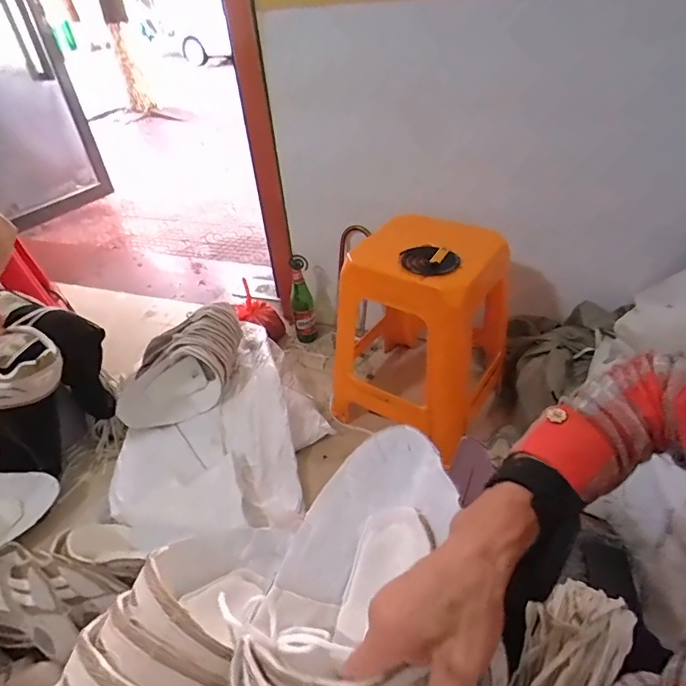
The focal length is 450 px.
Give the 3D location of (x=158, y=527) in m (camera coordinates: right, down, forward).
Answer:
(-0.408, 0.410, 0.995)

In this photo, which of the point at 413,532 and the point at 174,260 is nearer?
the point at 413,532

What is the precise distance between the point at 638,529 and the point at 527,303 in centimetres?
68.2

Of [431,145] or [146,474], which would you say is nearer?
[146,474]

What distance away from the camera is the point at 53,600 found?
30.24 inches

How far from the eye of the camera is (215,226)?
2664mm

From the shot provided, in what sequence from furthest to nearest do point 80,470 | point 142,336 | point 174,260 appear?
point 174,260
point 142,336
point 80,470

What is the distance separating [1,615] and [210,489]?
40.0cm

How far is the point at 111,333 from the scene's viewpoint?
177.4cm

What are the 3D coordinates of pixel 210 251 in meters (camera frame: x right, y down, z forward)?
(-0.687, -0.471, 2.320)

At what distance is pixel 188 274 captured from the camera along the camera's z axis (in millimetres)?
2186

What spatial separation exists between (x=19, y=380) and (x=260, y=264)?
1.375m

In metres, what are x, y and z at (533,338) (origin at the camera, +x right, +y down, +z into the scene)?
(0.525, -0.013, 1.236)

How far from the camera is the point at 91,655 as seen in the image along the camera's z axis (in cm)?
35.9

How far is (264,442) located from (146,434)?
0.990 ft

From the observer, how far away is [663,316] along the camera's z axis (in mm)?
1036

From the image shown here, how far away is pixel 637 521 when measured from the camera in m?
0.886

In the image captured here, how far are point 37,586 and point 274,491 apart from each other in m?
0.468

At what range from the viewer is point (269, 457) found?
1.097 m

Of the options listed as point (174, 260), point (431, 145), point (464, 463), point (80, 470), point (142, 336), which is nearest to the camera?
point (464, 463)

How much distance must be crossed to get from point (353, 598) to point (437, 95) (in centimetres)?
116.2

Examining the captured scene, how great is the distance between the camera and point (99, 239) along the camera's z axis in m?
2.539

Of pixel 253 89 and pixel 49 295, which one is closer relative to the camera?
pixel 253 89
